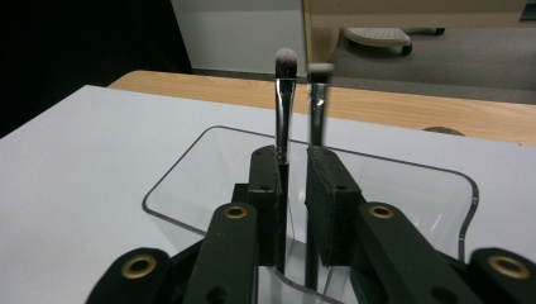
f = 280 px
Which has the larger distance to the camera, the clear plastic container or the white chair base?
white chair base
